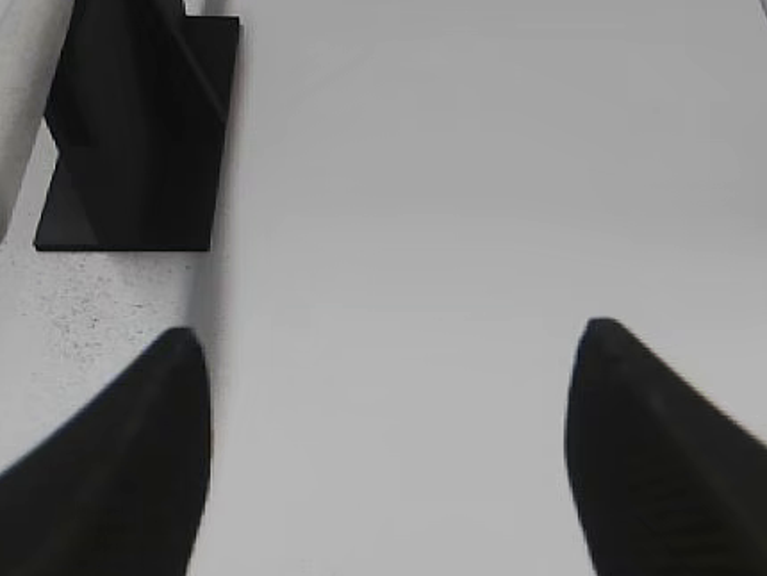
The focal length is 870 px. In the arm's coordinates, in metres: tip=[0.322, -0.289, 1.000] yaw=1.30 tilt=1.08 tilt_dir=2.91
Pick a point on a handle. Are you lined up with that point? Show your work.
Handle: at (0, 115)
Going straight down, the gripper lands: below the picture
Gap right in the picture ≈ -0.115 m
Gap up in the picture ≈ 0.124 m
Picture right, in the arm's axes = (cos(yaw), sin(yaw)) = (cos(1.30), sin(1.30)) = (0.267, 0.964)
Picture up, in the arm's axes = (-sin(yaw), cos(yaw)) = (-0.964, 0.267)
Move = gap right × picture right + gap up × picture up = -0.115 × (0.267, 0.964) + 0.124 × (-0.964, 0.267) = (-0.150, -0.078) m
New position = tip + move = (0.322, -0.289) + (-0.150, -0.078) = (0.172, -0.367) m
Length of the move = √((-0.150)² + (-0.078)²) = 0.169 m
Lined up (within 0.02 m)? 0.169 ≥ 0.02, so no
